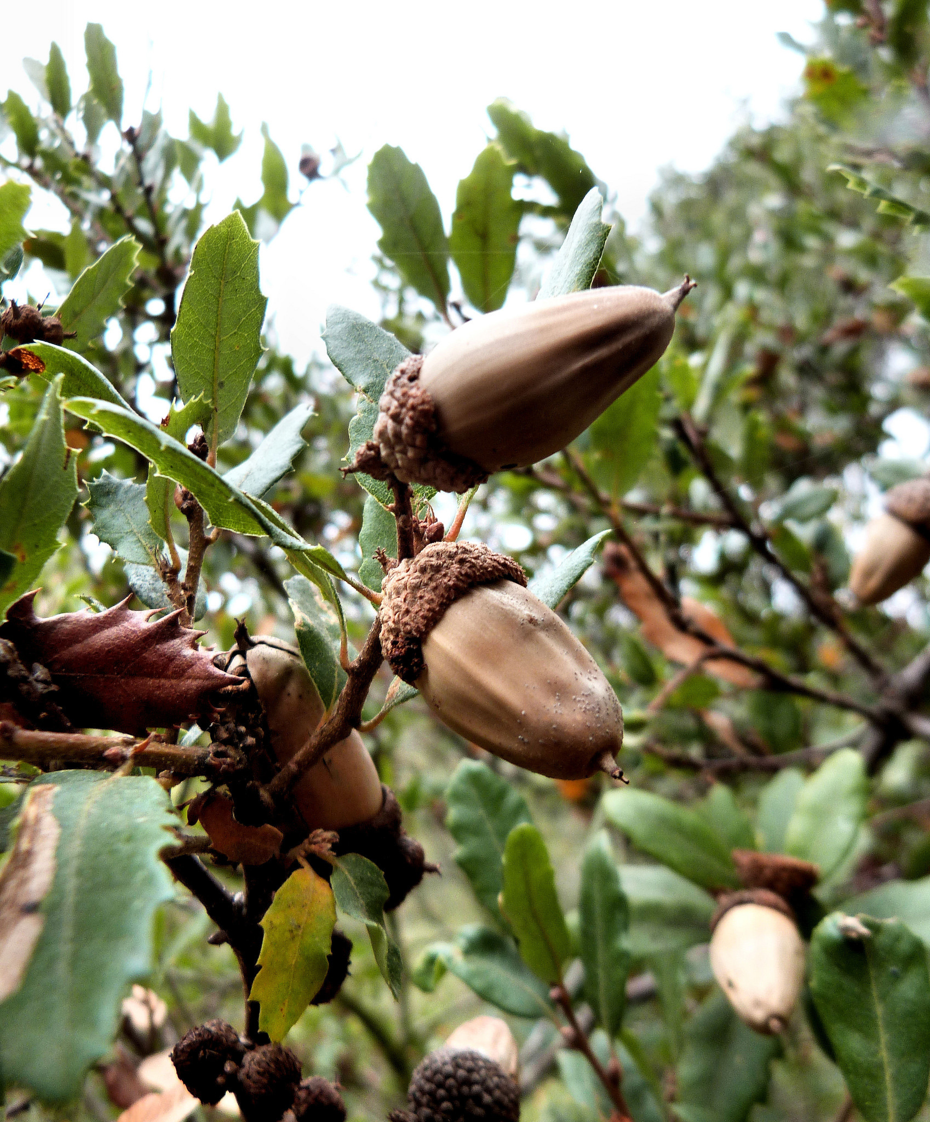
how big is the yellowing leaf at column 294, row 951 lengthwise
Answer in cm. Just the number.
Answer:
1.8
how big is the acorn cap at column 433, row 596 lengthwise
Answer in cm. Just the number.
Answer:
1.5
how big is the spiny-edged leaf at column 221, row 323 lengthwise
Answer in cm. Just the number.
Answer:
2.5
